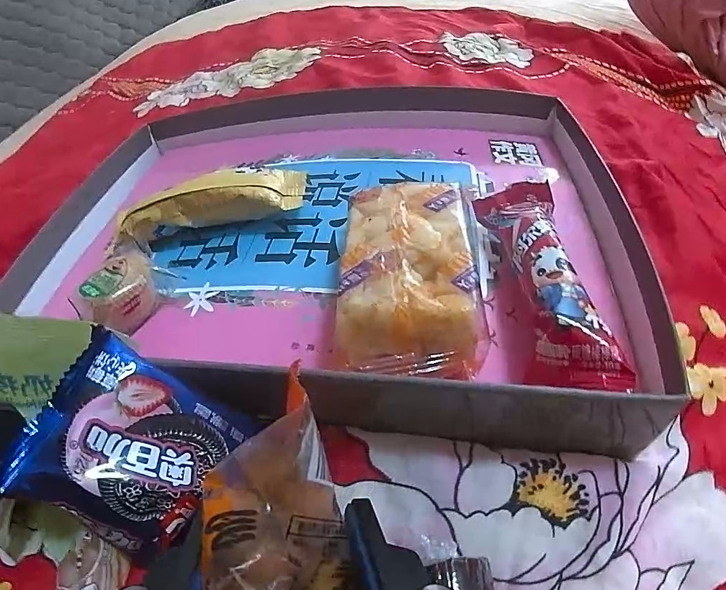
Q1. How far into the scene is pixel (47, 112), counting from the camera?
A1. About 57.5 cm.

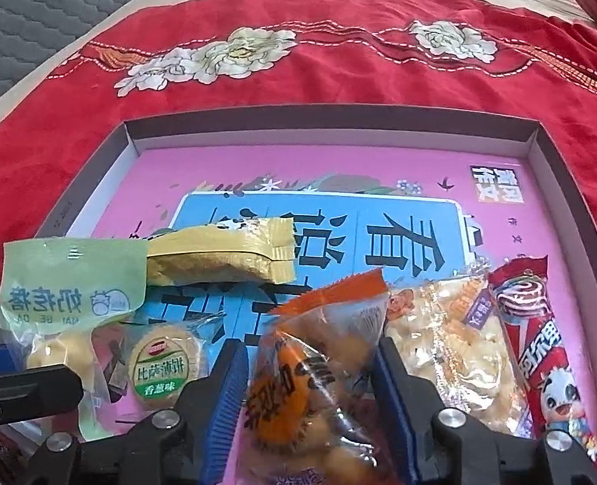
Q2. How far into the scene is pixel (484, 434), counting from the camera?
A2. About 6.6 cm.

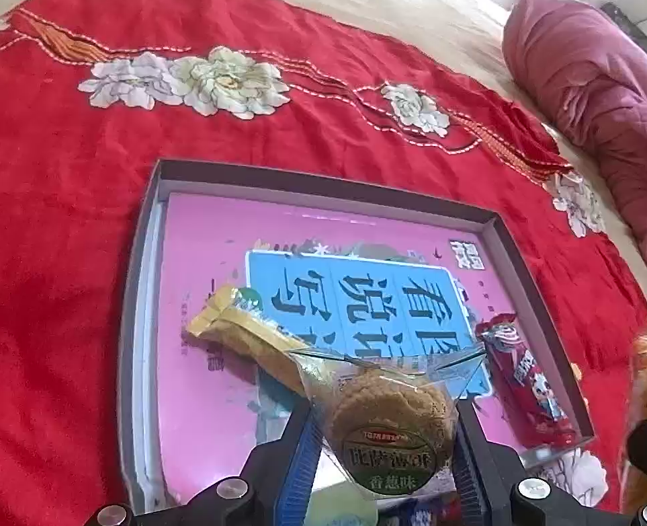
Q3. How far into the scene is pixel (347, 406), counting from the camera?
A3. About 9.7 cm.

